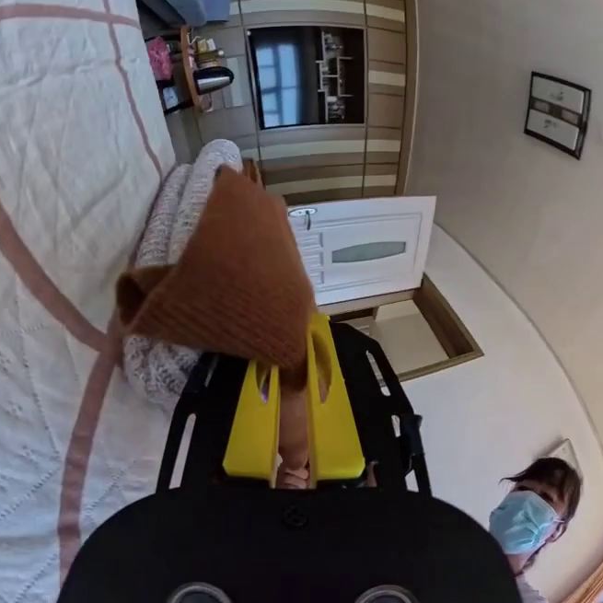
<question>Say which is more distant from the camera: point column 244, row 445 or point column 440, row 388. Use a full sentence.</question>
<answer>Measured from the camera, the farther of point column 244, row 445 and point column 440, row 388 is point column 440, row 388.</answer>
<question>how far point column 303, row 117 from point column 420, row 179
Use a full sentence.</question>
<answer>Between point column 303, row 117 and point column 420, row 179, the distance is 1.7m.</answer>
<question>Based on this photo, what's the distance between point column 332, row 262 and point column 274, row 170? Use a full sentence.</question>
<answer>Going straight from point column 332, row 262 to point column 274, row 170 covers 1.7m.</answer>
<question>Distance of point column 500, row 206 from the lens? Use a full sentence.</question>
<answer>The camera sees point column 500, row 206 at a depth of 1.9m.</answer>
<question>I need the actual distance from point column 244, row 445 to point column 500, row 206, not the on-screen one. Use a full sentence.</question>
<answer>The 3D distance between point column 244, row 445 and point column 500, row 206 comes to 2.8m.</answer>
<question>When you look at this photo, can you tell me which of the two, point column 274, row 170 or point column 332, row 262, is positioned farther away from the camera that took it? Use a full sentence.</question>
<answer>When point column 274, row 170 and point column 332, row 262 are compared by camera distance, the farther is point column 274, row 170.</answer>
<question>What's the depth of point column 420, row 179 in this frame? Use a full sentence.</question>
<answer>The scene depth at point column 420, row 179 is 3.0m.</answer>
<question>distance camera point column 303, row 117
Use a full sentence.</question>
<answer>Measured from the camera, point column 303, row 117 is 2.7m away.</answer>
